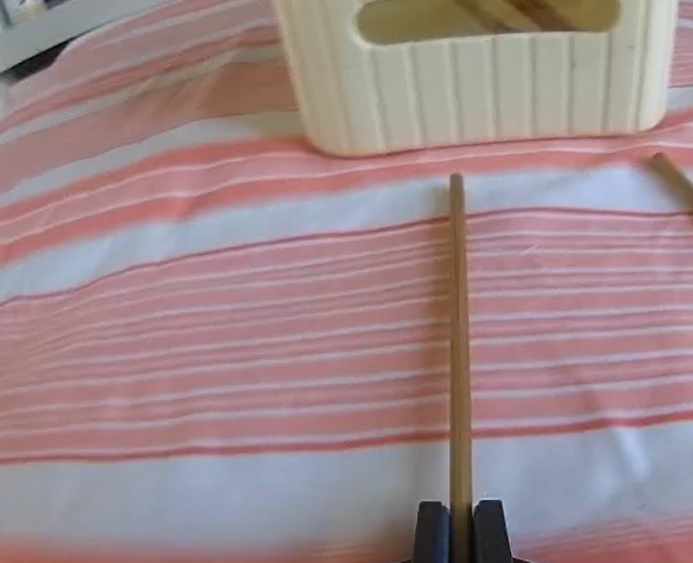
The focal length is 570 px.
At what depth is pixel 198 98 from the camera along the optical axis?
1.053 feet

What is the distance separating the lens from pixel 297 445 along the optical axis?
0.142 m

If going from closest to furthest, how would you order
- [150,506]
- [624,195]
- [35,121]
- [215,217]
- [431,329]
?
[150,506]
[431,329]
[624,195]
[215,217]
[35,121]

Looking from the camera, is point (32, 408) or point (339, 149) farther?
point (339, 149)

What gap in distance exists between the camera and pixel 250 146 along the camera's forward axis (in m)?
0.262

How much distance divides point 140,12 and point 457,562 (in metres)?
0.677

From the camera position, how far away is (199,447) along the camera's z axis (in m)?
0.149

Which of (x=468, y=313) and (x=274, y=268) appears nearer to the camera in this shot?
(x=468, y=313)

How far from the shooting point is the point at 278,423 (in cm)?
14.9

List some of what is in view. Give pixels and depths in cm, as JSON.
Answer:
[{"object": "cream utensil holder", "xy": [473, 3], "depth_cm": 18.8}]

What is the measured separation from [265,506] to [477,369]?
65mm

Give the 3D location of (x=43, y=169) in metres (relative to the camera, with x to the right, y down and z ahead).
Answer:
(-0.190, -0.075, 0.318)

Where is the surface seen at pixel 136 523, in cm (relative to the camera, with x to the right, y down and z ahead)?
(-5.8, 6.1, 13.6)

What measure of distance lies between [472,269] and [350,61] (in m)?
0.096

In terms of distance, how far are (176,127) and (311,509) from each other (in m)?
0.235

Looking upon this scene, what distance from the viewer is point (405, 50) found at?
7.99 inches

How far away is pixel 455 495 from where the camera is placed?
0.118 metres

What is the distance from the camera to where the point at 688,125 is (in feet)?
0.703
